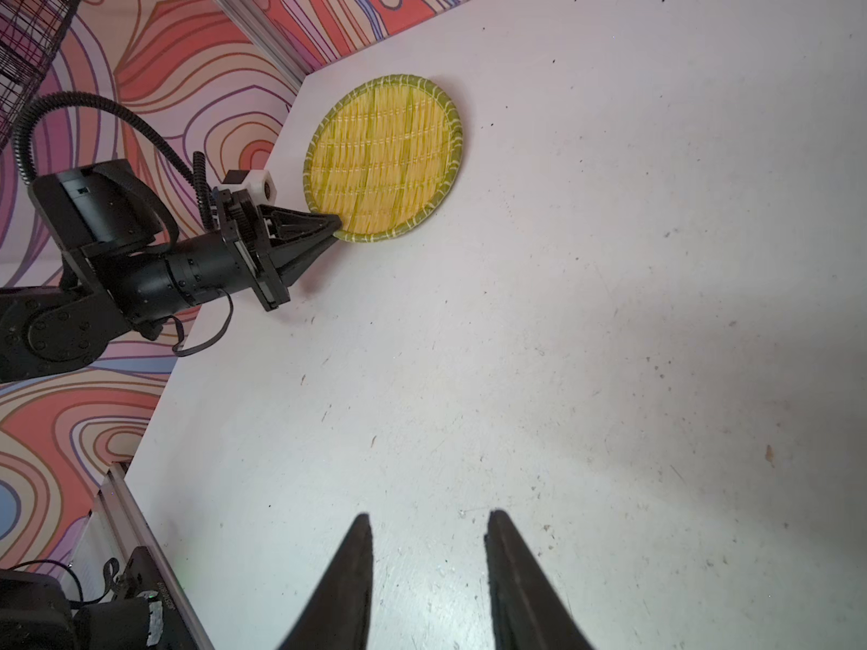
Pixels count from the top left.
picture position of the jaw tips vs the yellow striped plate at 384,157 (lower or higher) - lower
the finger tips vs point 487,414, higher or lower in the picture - lower
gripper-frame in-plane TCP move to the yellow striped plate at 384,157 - left by 0.058 m, up by 0.061 m
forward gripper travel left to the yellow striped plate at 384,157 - 0.400 m
